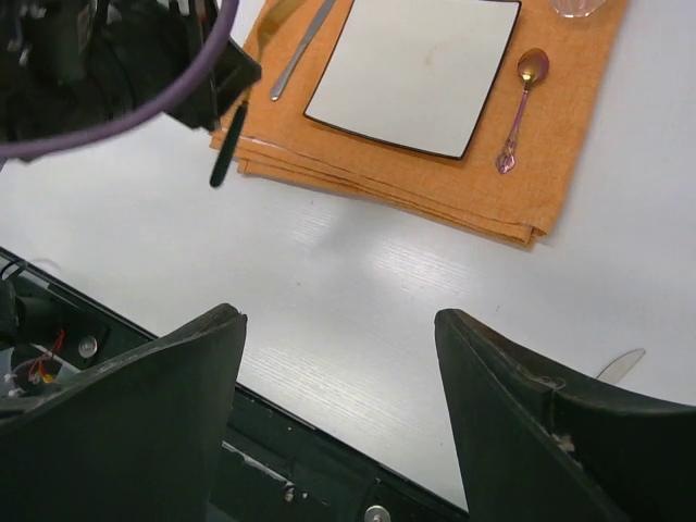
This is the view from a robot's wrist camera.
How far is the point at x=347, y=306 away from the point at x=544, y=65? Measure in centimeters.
37.2 centimeters
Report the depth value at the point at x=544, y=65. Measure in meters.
0.505 meters
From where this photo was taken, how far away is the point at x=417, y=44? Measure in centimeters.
54.8 centimeters
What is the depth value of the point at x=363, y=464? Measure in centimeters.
48.1 centimeters
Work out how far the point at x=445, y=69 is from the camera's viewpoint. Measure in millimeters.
532 millimeters
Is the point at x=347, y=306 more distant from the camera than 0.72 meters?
no
